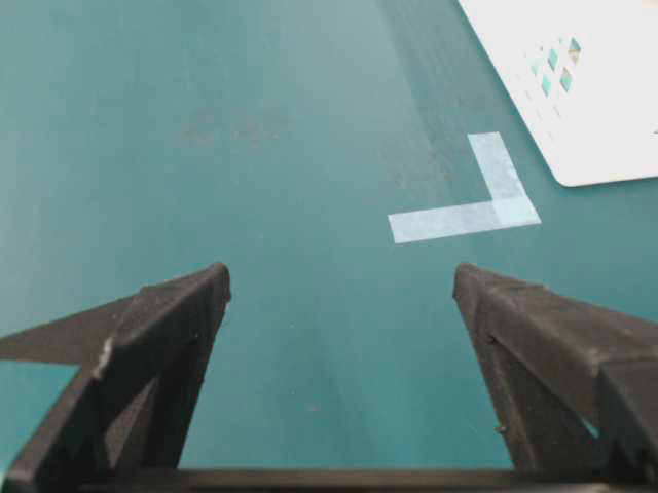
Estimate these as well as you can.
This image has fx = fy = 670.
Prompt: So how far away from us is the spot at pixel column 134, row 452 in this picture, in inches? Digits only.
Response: 4.6

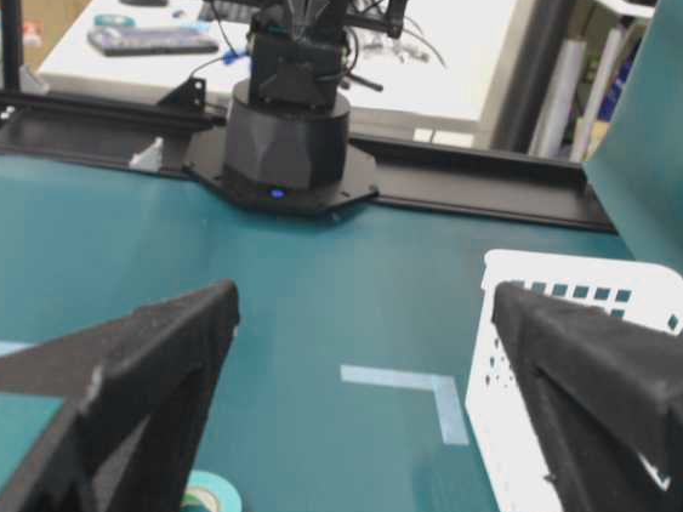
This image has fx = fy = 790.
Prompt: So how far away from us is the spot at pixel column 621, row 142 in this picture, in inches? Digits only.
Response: 35.7

